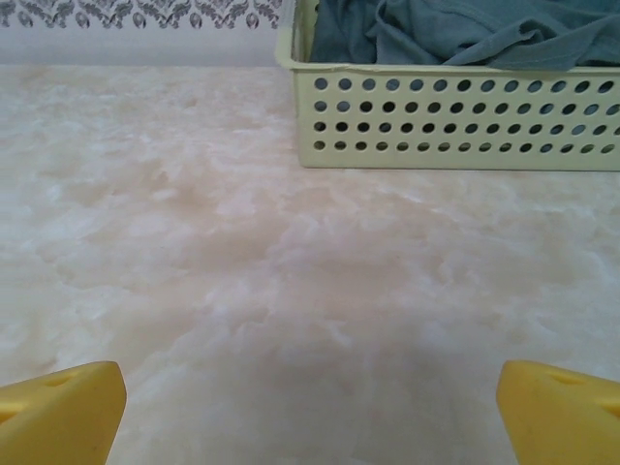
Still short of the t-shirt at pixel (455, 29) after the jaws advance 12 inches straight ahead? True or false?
false
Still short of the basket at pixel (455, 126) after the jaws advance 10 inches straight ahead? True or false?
false
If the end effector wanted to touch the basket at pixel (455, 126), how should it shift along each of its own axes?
right by 10.1 centimeters, then up by 2.7 centimeters, then forward by 20.1 centimeters
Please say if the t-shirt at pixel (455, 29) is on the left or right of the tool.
right
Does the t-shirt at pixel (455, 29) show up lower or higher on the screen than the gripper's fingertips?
higher
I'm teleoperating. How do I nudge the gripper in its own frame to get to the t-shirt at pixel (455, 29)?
right by 8.9 centimeters, then up by 8.6 centimeters, then forward by 19.3 centimeters
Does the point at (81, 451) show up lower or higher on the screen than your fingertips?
lower
